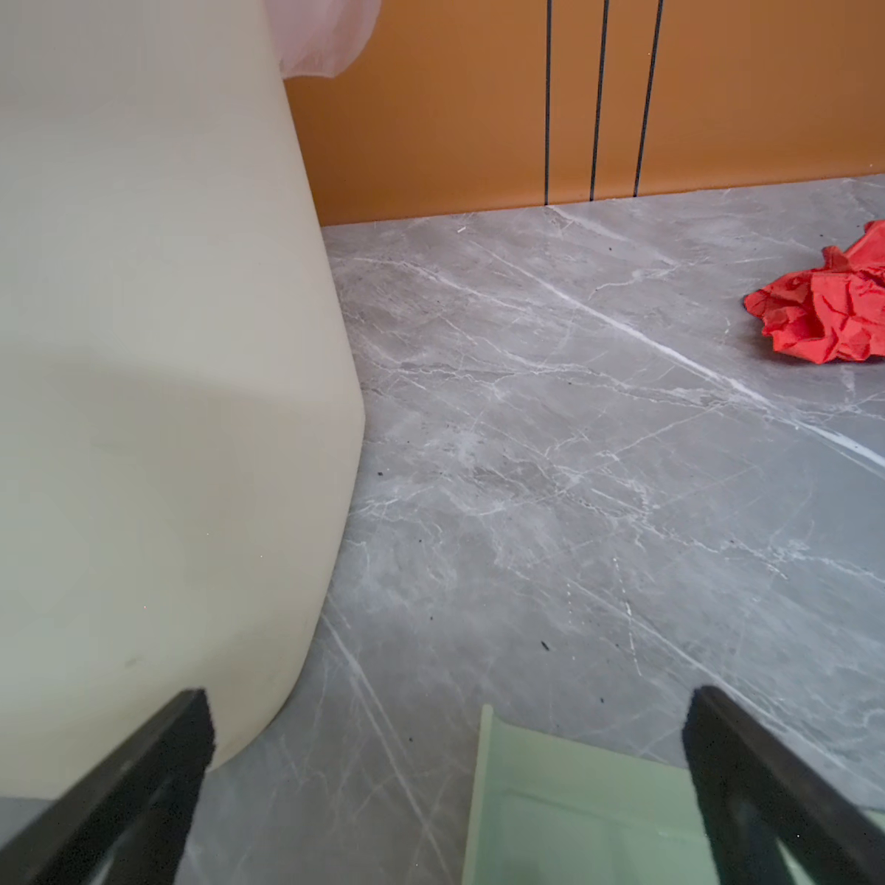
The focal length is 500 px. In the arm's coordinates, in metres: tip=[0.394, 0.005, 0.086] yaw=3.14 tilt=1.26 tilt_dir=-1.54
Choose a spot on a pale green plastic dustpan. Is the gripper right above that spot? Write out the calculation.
Pale green plastic dustpan: at (563, 804)
Where the gripper would land: (470, 802)
Gap right in the picture: about 0.026 m
Gap up in the picture: about -0.001 m
Picture right, in the arm's axes = (cos(yaw), sin(yaw)) = (cos(3.14), sin(3.14)) = (-1.000, 0.002)
Picture up, in the arm's axes = (-sin(yaw), cos(yaw)) = (-0.002, -1.000)
Move = gap right * picture right + gap up * picture up = 0.026 * (-1.000, 0.002) + (-0.001) * (-0.002, -1.000) = (-0.026, 0.001) m
New position = tip + move = (0.394, 0.005) + (-0.026, 0.001) = (0.368, 0.006) m
Length of the move = sqrt((-0.026)^2 + 0.001^2) = 0.026 m
Lined up (within 0.02 m)? 0.026 >= 0.02, so no
